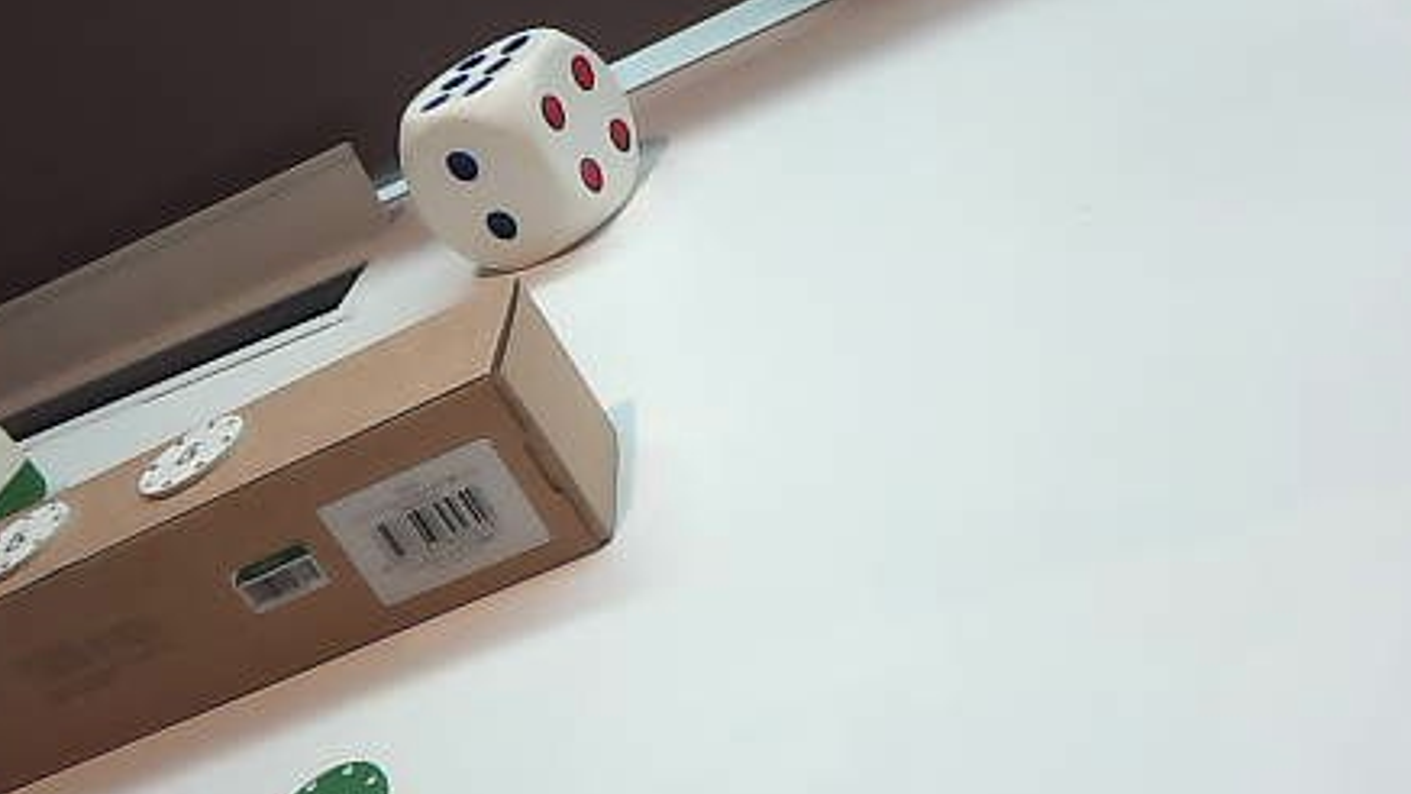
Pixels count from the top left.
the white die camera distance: 63 cm
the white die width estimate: 11 cm
